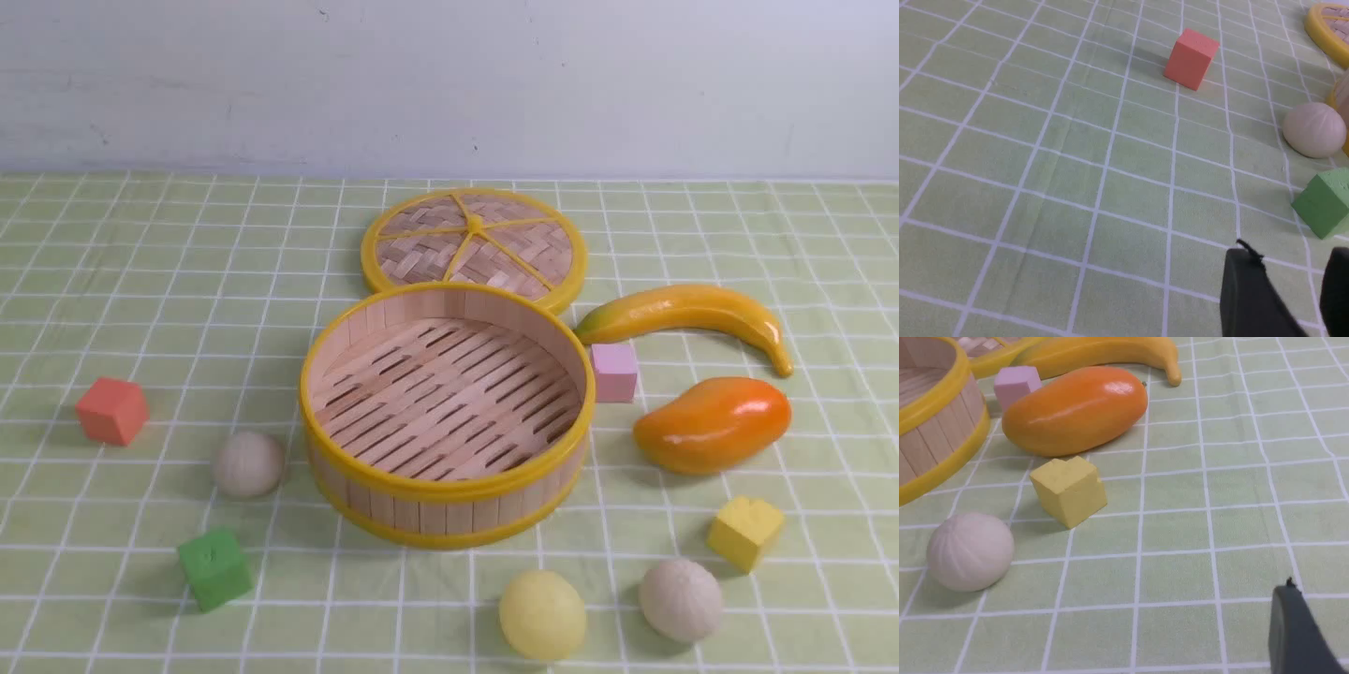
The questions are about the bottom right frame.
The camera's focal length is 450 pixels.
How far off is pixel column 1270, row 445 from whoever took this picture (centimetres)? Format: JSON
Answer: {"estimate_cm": 35.8}
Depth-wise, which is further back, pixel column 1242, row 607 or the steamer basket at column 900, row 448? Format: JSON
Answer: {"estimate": "steamer basket at column 900, row 448"}
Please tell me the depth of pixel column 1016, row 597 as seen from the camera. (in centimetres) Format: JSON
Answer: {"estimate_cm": 28.5}
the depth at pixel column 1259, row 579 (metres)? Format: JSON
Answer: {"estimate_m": 0.264}
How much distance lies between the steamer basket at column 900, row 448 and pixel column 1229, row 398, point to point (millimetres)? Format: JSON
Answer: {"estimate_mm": 282}
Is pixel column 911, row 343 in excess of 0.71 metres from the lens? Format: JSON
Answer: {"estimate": false}
